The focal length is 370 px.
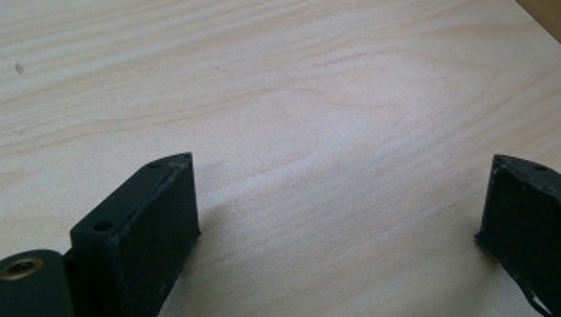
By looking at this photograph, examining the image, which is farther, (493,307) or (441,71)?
(441,71)

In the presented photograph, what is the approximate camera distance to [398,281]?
0.093 meters

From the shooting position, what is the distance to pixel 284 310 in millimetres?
92

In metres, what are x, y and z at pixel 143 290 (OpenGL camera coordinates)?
(-0.025, -0.024, -0.071)

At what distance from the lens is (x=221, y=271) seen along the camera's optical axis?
98 millimetres

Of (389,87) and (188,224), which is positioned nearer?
(188,224)

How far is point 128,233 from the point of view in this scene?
0.066 m

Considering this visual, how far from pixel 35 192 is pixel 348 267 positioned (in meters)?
0.092

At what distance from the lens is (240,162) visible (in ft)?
0.371

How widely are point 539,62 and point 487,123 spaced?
35 millimetres

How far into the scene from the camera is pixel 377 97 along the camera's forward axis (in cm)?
12.1

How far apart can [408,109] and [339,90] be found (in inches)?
0.92

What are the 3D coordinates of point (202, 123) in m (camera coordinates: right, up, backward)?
(-0.025, 0.011, -0.121)

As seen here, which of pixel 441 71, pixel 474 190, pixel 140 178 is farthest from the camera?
pixel 441 71

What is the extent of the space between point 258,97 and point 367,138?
3.8cm

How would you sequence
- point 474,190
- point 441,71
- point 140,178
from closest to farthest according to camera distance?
point 140,178, point 474,190, point 441,71

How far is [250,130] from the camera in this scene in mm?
119

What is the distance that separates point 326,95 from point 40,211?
91mm

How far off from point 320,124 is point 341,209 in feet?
0.094

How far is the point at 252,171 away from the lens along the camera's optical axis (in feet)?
0.366

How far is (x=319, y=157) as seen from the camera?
0.112m

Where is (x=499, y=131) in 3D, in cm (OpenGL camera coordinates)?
(6.9, 0.8, -11.1)

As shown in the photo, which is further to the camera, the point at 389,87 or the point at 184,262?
the point at 389,87
